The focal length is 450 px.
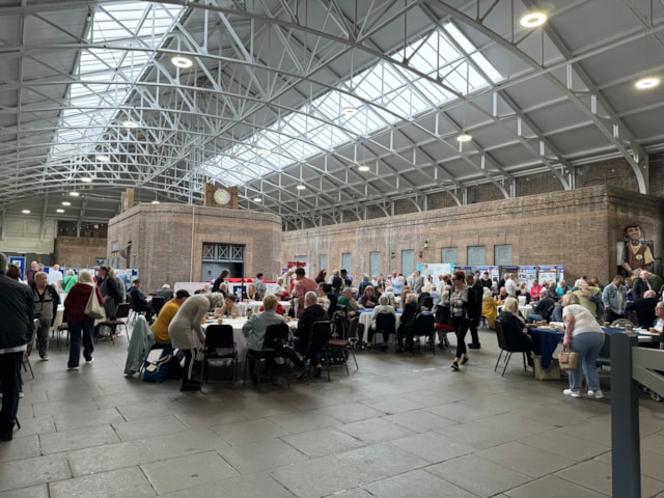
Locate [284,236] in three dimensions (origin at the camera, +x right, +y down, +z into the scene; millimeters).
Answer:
(-3578, -983, 33812)

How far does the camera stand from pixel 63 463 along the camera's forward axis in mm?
3406

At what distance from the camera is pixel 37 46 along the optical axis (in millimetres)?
10969

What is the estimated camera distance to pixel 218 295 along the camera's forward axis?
744cm

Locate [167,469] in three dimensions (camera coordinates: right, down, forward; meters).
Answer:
(-1.22, 1.64, 3.32)

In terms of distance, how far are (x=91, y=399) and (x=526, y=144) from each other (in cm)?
1674

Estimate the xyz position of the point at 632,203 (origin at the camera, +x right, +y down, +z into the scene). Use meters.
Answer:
(10.89, -1.64, 16.17)

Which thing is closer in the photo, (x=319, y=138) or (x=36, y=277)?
(x=36, y=277)

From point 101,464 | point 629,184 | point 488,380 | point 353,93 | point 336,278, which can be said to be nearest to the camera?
point 101,464

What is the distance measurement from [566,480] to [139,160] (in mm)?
34717

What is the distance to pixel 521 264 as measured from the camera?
1788 cm

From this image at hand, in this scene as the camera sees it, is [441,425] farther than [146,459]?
Yes

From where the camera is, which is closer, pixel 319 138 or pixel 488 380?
pixel 488 380

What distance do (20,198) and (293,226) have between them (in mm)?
21819

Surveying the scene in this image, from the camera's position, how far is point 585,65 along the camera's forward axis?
1371 cm

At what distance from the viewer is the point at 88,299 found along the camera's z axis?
653 cm

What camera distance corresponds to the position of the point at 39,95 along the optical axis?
17.3m

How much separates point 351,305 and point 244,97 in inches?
368

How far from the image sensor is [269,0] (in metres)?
14.6

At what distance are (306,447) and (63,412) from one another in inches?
106

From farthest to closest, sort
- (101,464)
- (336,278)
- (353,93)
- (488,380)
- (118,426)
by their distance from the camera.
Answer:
(353,93) > (336,278) > (488,380) > (118,426) > (101,464)

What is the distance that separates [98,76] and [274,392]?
56.9ft

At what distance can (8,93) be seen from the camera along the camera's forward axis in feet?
53.1
